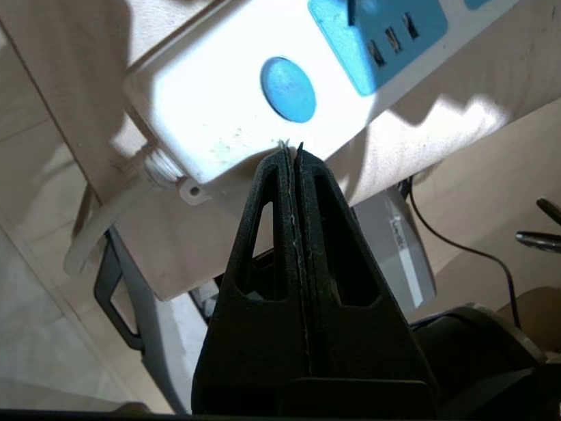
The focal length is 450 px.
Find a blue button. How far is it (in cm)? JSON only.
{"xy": [286, 85], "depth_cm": 13.3}
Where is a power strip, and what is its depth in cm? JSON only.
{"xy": [329, 35], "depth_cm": 13.4}
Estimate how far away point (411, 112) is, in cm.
19.0
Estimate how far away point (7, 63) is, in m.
0.772
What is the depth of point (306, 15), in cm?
13.1
